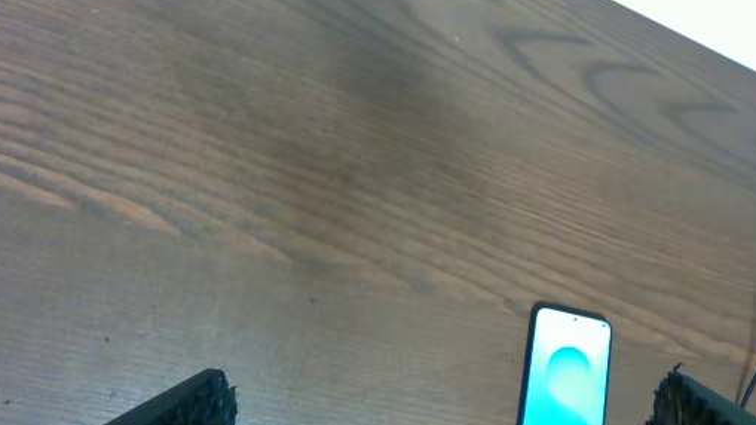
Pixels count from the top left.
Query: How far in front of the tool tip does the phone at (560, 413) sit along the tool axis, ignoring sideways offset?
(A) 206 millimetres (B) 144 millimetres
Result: (A) 206 millimetres
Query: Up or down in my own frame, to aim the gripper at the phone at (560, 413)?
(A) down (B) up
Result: (A) down
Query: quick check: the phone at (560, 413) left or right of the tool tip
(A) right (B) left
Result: (A) right
